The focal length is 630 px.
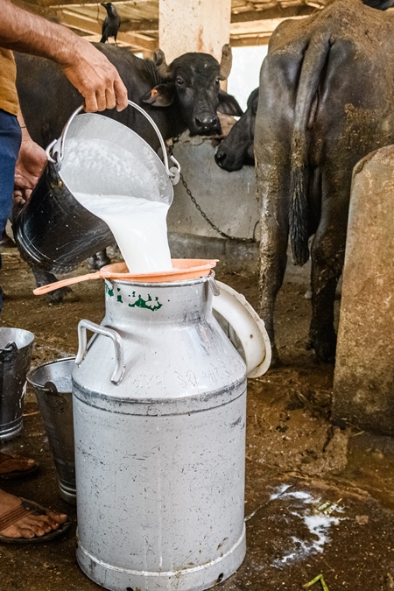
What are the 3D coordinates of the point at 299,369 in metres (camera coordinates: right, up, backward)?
(0.58, -0.42, -3.54)

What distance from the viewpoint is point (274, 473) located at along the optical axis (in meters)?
2.47

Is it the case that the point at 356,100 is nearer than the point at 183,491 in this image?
No

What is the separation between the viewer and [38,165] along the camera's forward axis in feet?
8.32

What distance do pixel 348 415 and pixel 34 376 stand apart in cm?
140

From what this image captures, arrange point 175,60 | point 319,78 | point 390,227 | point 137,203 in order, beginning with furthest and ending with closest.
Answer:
point 175,60, point 319,78, point 390,227, point 137,203

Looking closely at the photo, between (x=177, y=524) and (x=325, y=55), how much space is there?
8.46 ft

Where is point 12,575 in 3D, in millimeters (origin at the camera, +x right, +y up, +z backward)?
(-546, -830, -1855)

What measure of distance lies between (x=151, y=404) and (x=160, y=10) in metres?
6.24

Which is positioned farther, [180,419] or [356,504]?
[356,504]

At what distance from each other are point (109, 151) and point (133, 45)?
48.0 ft

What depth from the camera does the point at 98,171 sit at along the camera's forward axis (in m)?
2.11

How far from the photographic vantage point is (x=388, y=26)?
3447mm

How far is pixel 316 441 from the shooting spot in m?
2.74

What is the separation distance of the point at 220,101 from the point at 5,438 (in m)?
5.15

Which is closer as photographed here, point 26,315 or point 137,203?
point 137,203

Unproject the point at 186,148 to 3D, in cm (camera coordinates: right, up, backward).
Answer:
(-11, 147, -626)

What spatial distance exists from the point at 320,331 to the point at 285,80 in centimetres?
143

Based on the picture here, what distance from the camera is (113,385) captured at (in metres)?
1.69

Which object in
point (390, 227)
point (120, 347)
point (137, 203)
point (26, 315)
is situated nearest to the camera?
point (120, 347)

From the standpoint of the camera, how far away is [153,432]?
1685 millimetres

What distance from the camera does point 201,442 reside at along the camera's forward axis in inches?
68.0

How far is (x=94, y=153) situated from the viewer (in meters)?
2.08
